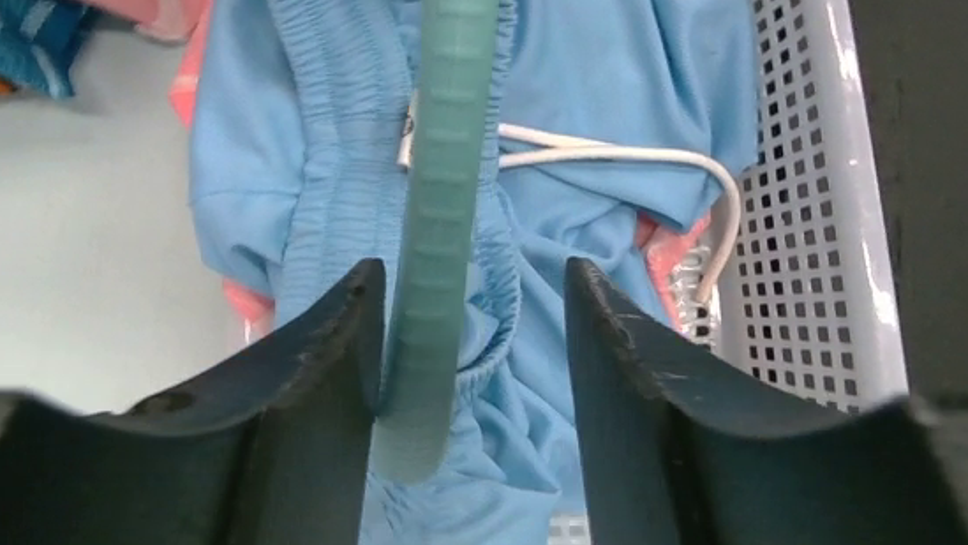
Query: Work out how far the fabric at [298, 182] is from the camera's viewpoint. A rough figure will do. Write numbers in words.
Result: Two hundred eighty-one millimetres
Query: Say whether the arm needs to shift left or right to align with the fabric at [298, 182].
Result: Left
